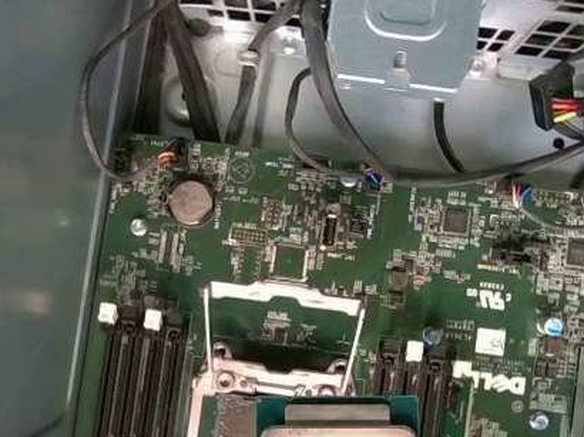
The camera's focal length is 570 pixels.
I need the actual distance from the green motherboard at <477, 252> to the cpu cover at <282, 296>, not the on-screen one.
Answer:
~0.092 m
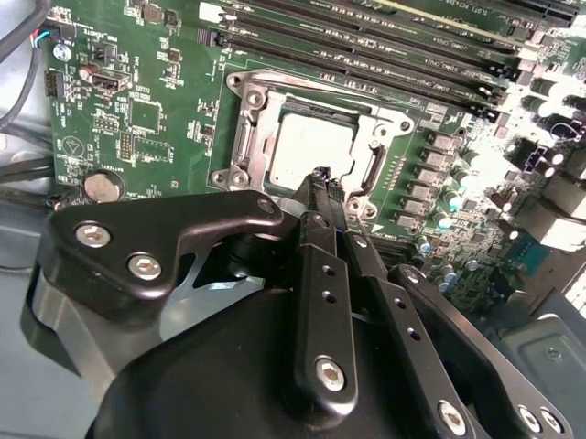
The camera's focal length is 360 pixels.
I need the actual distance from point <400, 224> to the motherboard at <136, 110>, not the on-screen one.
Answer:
~0.165 m
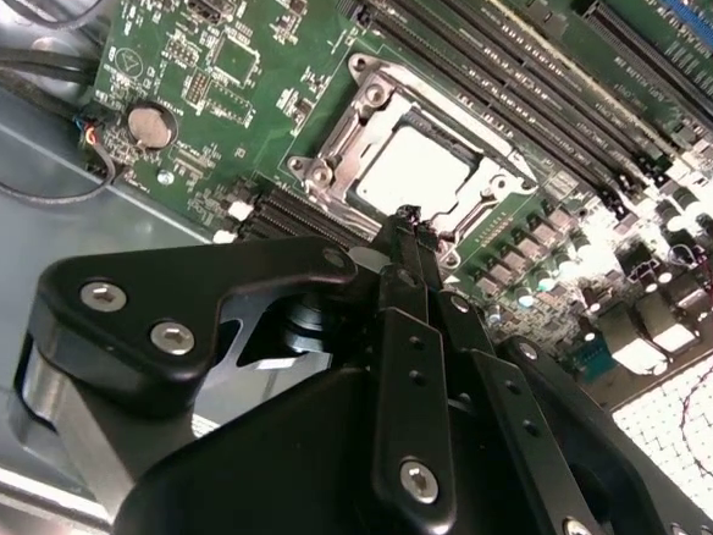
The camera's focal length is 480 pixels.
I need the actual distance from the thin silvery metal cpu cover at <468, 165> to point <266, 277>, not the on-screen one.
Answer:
~0.147 m
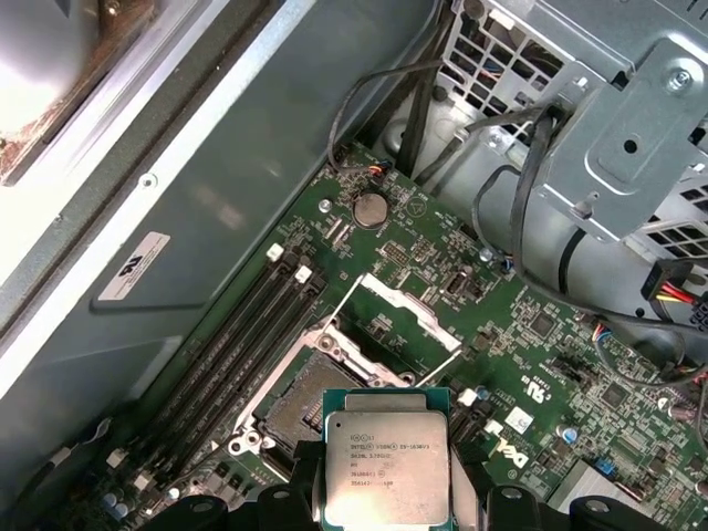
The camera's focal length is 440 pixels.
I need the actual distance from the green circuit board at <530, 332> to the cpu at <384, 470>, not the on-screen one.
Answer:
~0.151 m
